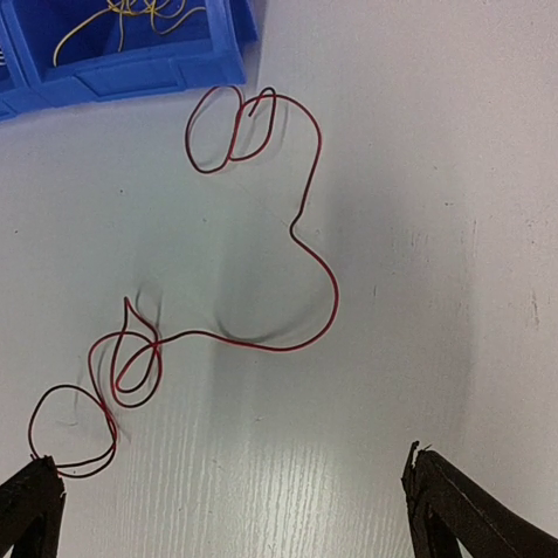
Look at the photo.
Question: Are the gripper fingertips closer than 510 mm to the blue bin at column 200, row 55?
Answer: yes

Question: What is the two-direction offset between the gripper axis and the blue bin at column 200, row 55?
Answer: 17 mm to the left, 113 mm up

